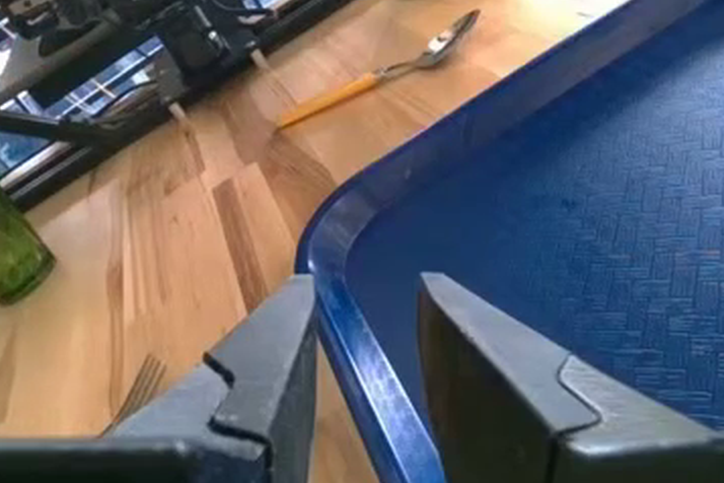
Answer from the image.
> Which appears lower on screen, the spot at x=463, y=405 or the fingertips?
the spot at x=463, y=405
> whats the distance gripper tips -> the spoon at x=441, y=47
roughly 43.6 cm
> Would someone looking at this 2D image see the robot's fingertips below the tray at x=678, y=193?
yes
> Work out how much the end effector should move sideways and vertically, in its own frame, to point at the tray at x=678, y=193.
right 15.8 cm, down 5.2 cm
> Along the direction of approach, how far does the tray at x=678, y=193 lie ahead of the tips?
roughly 18.5 cm
